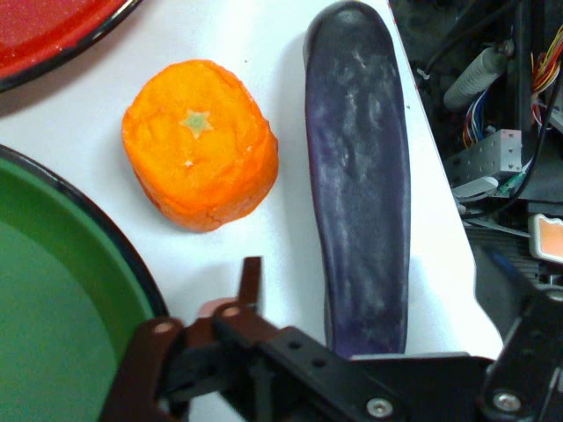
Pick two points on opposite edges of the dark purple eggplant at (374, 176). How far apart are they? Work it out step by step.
Real size ≈ 3.9 cm
Opposite edges: (312, 182), (409, 173)
Size in the image = √((409 − 312)² + (182 − 173)²) = 97 px
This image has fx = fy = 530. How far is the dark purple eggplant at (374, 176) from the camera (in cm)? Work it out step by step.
Distance from the camera = focal length × real size / size in the image = 530 × 3.9 / 97 = 21.3 cm
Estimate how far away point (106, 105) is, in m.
0.234
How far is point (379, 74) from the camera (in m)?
0.214
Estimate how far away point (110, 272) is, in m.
0.201
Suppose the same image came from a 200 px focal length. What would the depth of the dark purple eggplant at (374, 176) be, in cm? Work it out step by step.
Distance from the camera = focal length × real size / size in the image = 200 × 3.9 / 97 = 8.0 cm
